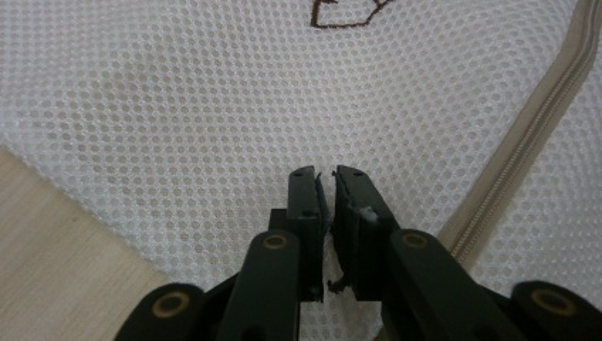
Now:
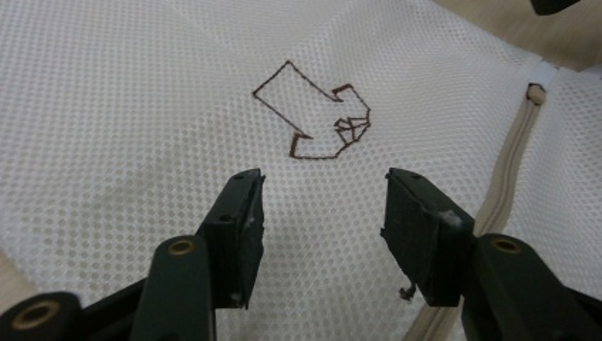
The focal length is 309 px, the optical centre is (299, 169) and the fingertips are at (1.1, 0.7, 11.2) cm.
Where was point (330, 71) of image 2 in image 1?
out of view
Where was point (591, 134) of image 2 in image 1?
out of view
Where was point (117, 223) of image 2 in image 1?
[123, 114]
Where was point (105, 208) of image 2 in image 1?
[107, 97]
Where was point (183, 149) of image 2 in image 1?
[184, 23]
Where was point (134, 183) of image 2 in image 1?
[133, 67]
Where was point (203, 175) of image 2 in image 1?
[212, 53]
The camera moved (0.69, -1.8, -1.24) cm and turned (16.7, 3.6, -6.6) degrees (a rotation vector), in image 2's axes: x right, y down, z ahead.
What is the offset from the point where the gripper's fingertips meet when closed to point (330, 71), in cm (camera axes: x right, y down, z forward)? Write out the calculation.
Same point in image 1: out of view, so can't triangulate
Estimated depth ≈ 18.8 cm
Right of the camera = (x - centre x) · depth / focal length = (330 - 299) · 18.8 / 309 = 1.9 cm
Down from the camera = (y - centre y) · depth / focal length = (71 - 169) · 18.8 / 309 = -6.0 cm
From the fingertips = (right, down, depth) - fingertips = (1.9, -6.0, 18.8) - (1.1, 0.7, 11.2) = (0.8, -6.7, 7.6) cm
Is that point where the fingertips would close? no
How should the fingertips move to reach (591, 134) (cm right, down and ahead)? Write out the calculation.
Same point in image 1: out of view, so can't triangulate
Estimated depth ≈ 18.2 cm
Right of the camera ≈ 17.4 cm
Down from the camera ≈ -2.1 cm
From the fingertips = (right, down, depth) - fingertips = (17.4, -2.1, 18.2) - (1.1, 0.7, 11.2) = (16.3, -2.8, 7.0) cm
Is that point where the fingertips would close? no
